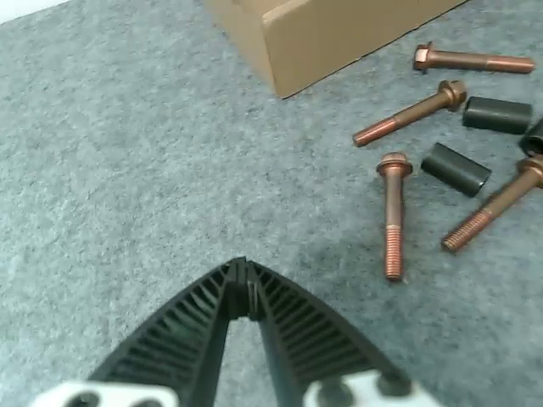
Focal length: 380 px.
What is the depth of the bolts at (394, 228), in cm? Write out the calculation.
Real span: about 7.5 cm
Endpoints: (394, 153), (394, 281)
Span in the image = 281 - 153 = 128 px
Depth = focal length * real span / span in the image = 380 * 7.5 / 128 = 22.3 cm
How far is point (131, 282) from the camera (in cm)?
23.6
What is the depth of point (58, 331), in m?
0.230
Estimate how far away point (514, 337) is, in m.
0.187
